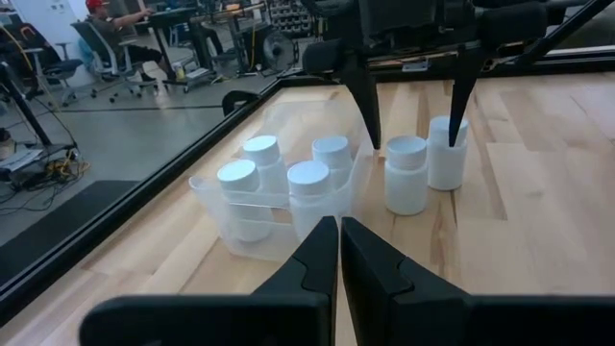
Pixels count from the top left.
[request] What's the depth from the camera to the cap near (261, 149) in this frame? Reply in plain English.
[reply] That's 29.8 cm.
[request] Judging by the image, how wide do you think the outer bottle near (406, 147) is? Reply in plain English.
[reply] Roughly 3.7 cm.
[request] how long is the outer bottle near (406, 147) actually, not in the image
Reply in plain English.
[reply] My estimate is 7.4 cm.
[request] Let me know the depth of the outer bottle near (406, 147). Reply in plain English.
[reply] Maybe 27.1 cm.
